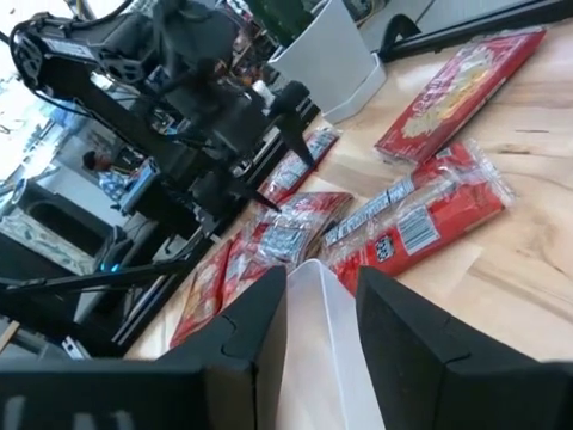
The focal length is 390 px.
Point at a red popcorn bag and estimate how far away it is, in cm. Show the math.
Position in the image: (476, 72)
Edge pixels: (392, 159), (516, 31)
Size in the image = √((516 − 392)² + (159 − 31)²) = 178 px
Real size ≈ 17.2 cm
Distance = focal length × real size / size in the image = 390 × 17.2 / 178 = 37.7 cm
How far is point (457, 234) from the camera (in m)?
0.280
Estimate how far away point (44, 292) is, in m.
0.688
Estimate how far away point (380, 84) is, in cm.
59.5
